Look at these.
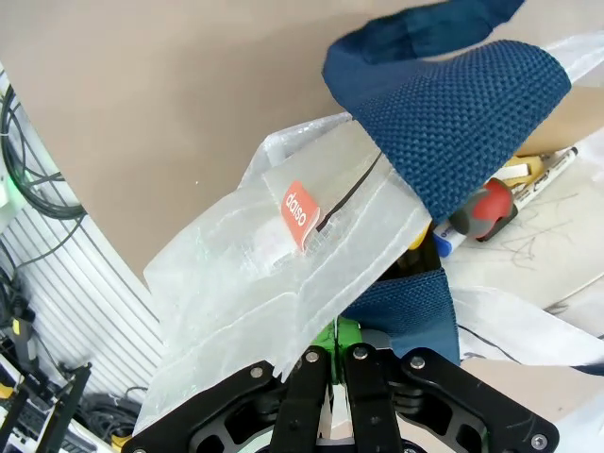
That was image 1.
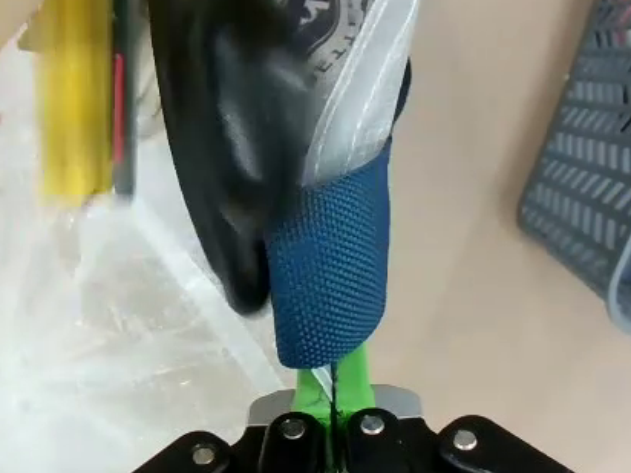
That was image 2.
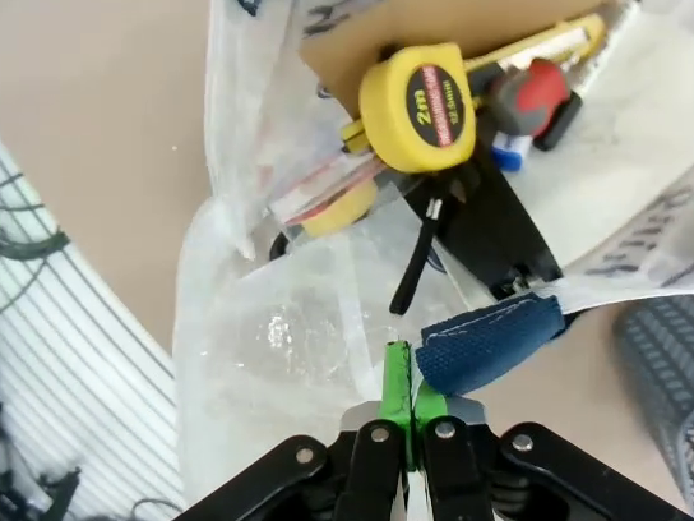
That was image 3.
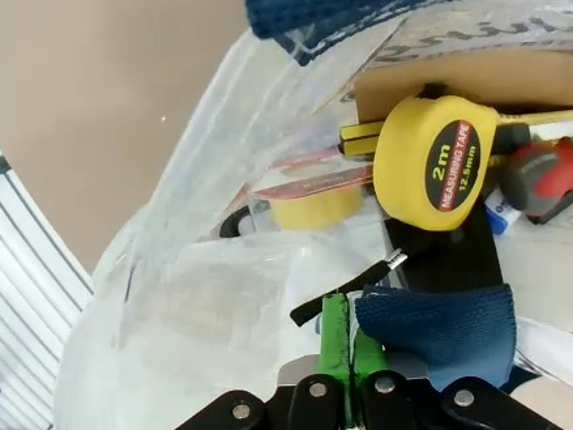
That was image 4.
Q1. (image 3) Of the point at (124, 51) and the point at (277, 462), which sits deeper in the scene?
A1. The point at (124, 51)

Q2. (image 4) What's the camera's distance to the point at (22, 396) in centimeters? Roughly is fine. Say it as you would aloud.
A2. Sixty-two centimetres

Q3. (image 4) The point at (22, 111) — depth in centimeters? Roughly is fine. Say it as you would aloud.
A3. Twenty-seven centimetres

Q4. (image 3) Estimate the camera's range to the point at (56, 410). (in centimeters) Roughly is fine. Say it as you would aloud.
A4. Fifty-eight centimetres

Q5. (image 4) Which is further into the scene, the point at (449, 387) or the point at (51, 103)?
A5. The point at (51, 103)

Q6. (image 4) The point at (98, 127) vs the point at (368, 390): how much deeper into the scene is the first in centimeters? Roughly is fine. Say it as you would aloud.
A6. Eighteen centimetres

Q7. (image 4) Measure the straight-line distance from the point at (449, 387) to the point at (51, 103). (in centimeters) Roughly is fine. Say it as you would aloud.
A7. Twenty-eight centimetres

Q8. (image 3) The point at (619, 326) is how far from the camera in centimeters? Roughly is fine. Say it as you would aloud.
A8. Thirty-five centimetres

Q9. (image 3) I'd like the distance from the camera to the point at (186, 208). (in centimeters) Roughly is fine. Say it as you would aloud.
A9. Thirty-one centimetres

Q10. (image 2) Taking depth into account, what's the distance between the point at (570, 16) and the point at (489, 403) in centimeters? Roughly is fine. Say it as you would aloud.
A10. Twenty-six centimetres

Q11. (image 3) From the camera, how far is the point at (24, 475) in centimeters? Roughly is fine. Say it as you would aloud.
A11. Sixty centimetres

